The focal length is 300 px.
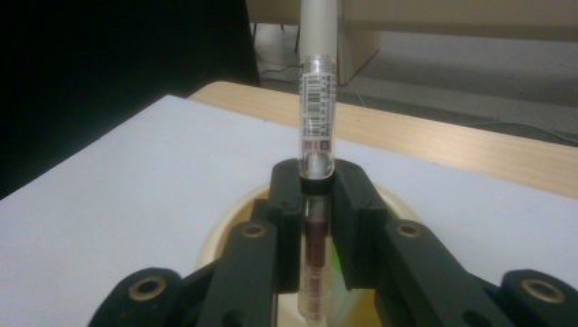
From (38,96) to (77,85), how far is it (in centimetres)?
7.5

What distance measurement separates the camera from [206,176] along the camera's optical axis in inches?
12.15

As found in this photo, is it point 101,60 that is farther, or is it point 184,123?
point 101,60

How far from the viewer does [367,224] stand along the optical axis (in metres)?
0.07

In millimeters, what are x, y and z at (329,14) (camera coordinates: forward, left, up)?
(77, -11, 39)

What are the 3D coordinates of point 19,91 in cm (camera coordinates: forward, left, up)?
(55.5, 50.7, 13.8)

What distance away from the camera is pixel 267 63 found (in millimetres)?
2178

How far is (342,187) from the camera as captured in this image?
3.23 inches

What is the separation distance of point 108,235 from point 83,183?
10.2 cm

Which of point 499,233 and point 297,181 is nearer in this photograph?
point 297,181

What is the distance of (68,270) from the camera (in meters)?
0.24

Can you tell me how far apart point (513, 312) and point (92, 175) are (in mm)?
393

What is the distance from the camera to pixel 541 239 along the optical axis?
207 millimetres

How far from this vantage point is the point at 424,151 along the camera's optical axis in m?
0.32

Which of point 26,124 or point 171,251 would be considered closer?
point 171,251

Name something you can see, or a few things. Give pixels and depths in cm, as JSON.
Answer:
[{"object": "barcode label", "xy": [316, 108], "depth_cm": 7.7}]

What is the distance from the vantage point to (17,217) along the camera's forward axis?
30.4 cm

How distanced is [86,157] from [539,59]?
2.22 meters
